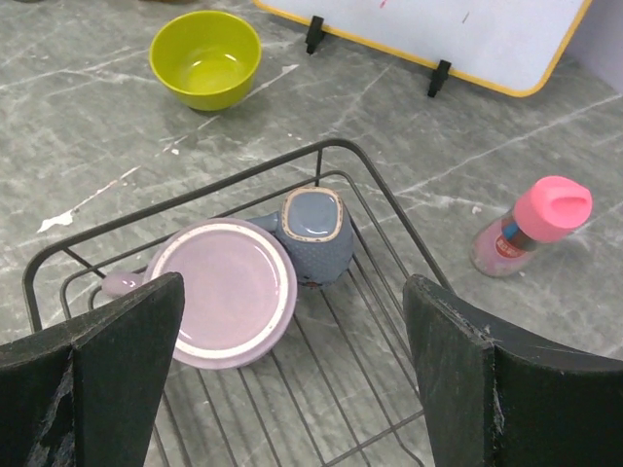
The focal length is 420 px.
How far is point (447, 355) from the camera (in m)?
0.102
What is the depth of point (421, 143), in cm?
45.9
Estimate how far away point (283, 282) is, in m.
0.283
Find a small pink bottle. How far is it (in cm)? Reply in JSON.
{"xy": [549, 211], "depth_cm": 29.3}
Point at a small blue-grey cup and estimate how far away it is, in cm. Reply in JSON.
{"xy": [311, 229], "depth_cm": 29.0}
